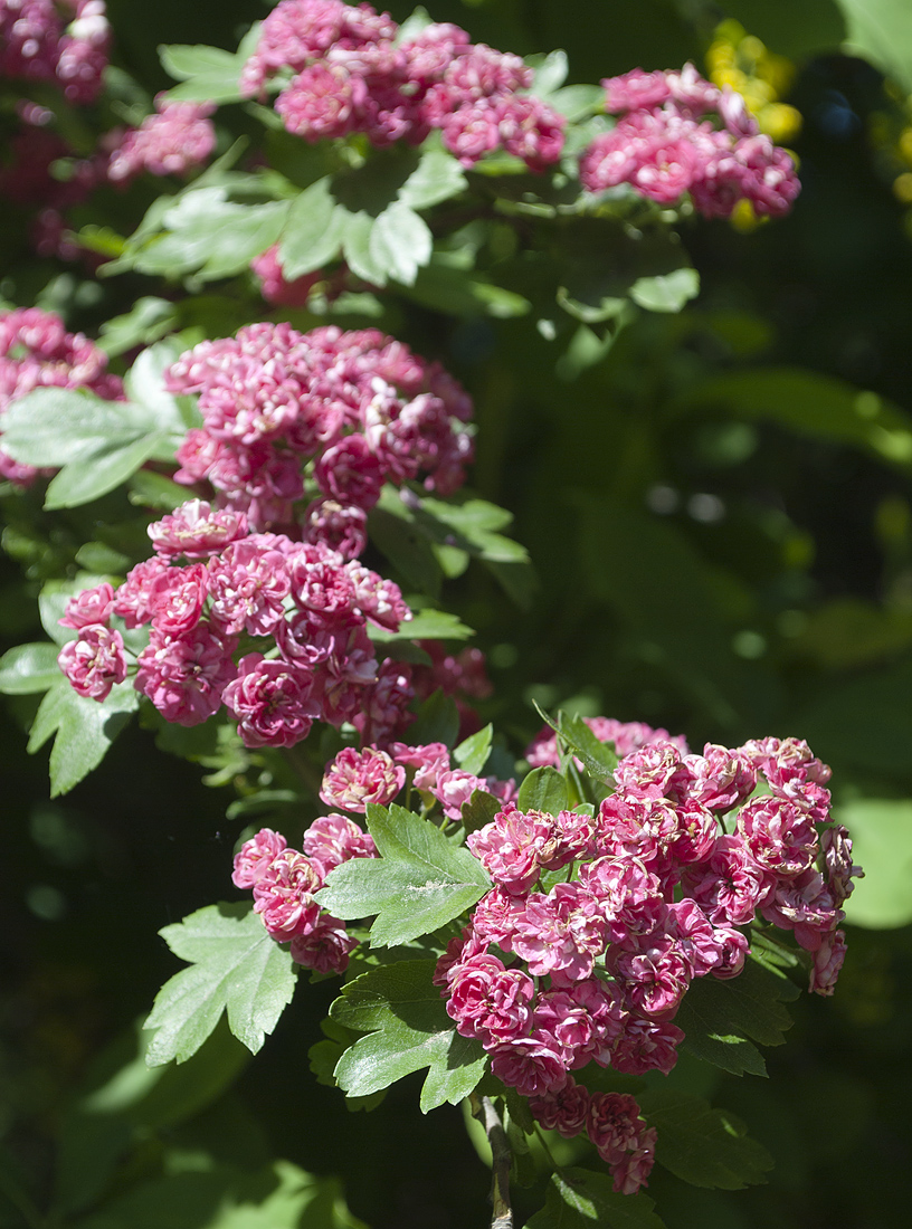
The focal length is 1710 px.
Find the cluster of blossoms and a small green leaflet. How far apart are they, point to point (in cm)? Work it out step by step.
Cluster of blossoms: at (639, 918), depth ≈ 36.6 cm
Small green leaflet: at (405, 879), depth ≈ 37.9 cm
Offset across the image ≈ 5.1 cm
Depth offset = 37.9 - 36.6 = 1.3 cm
Distance = √(offset across the image² + depth offset²) = √(5.1² + 1.3²) = 5.3 cm
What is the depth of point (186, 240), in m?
0.526
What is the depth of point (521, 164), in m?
0.500
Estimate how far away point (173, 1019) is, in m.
0.402
